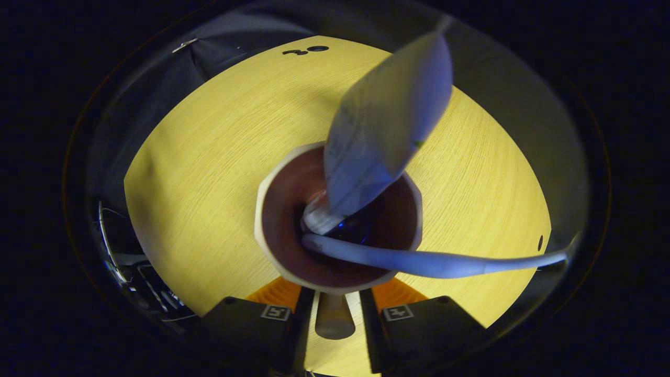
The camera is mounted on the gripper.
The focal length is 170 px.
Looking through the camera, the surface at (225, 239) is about 17 cm away.
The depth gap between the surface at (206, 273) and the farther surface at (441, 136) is 5 cm.
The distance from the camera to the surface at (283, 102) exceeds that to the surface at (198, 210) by 3 cm.
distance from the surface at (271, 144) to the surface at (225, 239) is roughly 15 cm
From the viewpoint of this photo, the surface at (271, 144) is 20 cm away.
